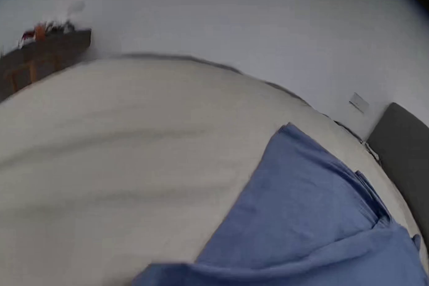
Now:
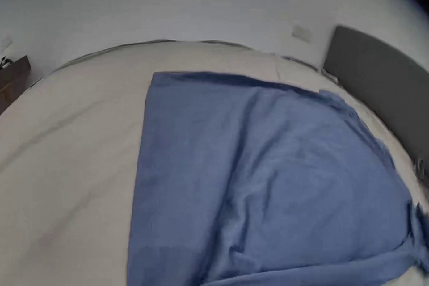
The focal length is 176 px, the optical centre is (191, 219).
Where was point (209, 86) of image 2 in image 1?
[298, 147]
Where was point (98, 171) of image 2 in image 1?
[188, 246]
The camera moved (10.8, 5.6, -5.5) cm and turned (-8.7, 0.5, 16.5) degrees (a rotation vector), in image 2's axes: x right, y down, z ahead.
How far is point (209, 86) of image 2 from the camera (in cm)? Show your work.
Same point in image 1: (298, 147)
Lens distortion: too large to triangulate
Estimated depth ~ 30.1 cm
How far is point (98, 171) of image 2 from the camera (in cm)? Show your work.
Same point in image 1: (188, 246)
Lens distortion: too large to triangulate
Estimated depth ~ 18.2 cm
